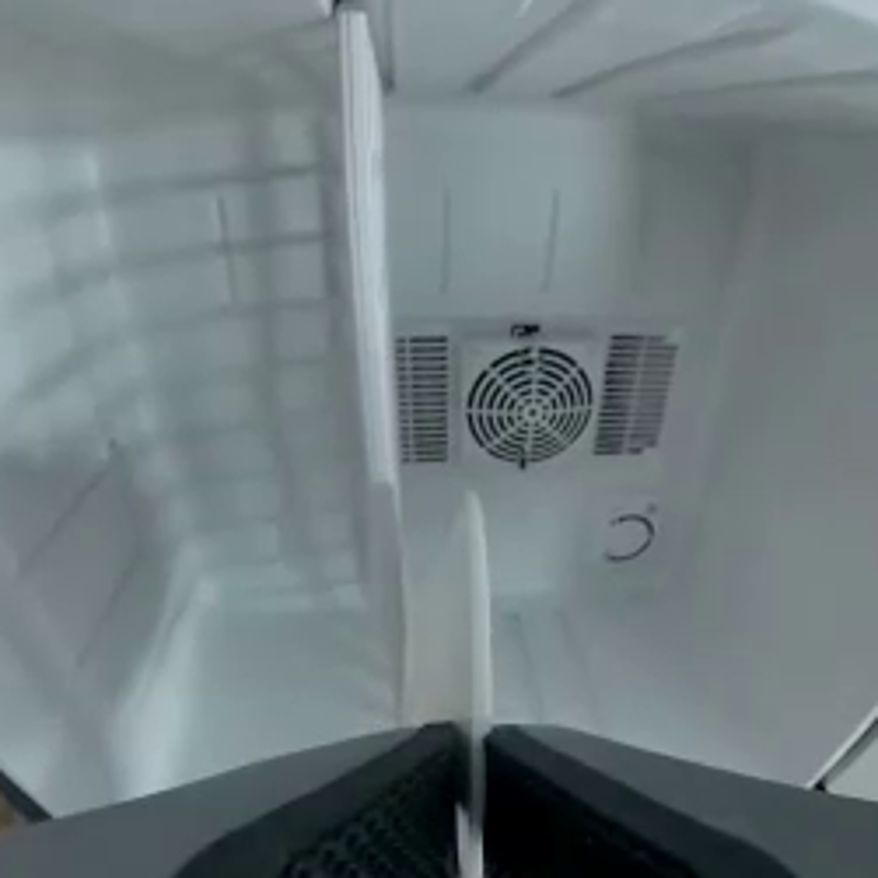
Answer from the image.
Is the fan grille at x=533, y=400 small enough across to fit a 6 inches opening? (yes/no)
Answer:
yes
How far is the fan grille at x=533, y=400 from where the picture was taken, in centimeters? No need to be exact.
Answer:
Estimated at 32 centimeters.
